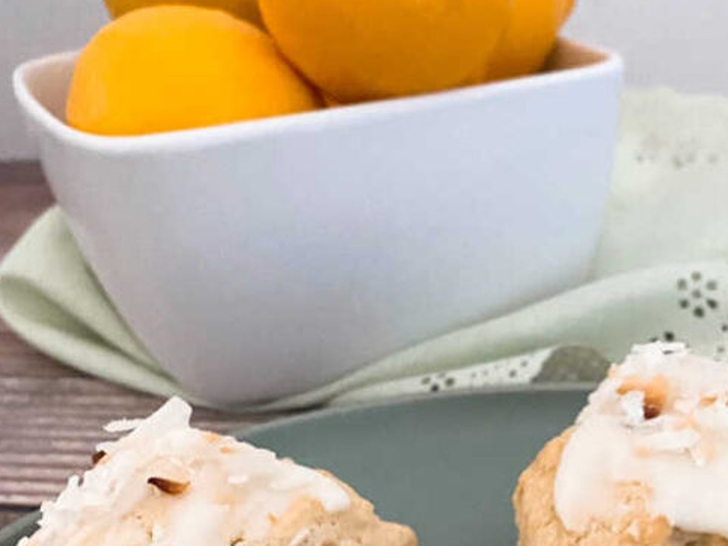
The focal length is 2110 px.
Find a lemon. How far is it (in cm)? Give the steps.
Position in the image: (180, 74)
Endpoints: (73, 77), (294, 71)
Span in pixels = √((294 − 73)² + (77 − 71)²) = 221 px
Physical span ≈ 4.9 cm
Distance = focal length × physical span ÷ span in pixels = 2110 × 4.9 ÷ 221 = 46.8 cm
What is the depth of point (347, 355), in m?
0.51
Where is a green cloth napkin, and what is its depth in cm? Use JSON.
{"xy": [660, 263], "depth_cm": 55.4}
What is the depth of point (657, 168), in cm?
60.6
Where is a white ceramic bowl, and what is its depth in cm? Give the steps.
Position in the image: (333, 217)
Endpoints: (83, 249), (606, 184)
Span in pixels = √((606 − 83)² + (249 − 184)²) = 527 px
Physical span ≈ 12.3 cm
Distance = focal length × physical span ÷ span in pixels = 2110 × 12.3 ÷ 527 = 49.2 cm
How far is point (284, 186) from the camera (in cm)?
47.3
